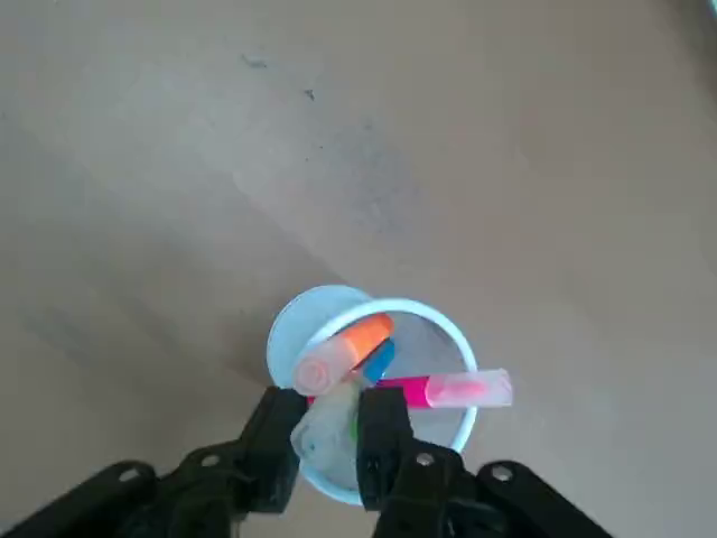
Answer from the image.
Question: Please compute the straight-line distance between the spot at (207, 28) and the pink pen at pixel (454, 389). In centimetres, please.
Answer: 22.5 centimetres

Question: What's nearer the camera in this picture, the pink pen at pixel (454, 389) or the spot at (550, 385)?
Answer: the pink pen at pixel (454, 389)

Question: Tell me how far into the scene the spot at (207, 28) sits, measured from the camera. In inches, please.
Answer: 9.1 inches

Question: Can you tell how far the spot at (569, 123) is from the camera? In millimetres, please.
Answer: 316 millimetres

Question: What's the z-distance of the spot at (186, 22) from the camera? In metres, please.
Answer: 0.229 metres

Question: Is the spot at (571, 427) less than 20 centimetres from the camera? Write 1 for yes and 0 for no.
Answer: 0

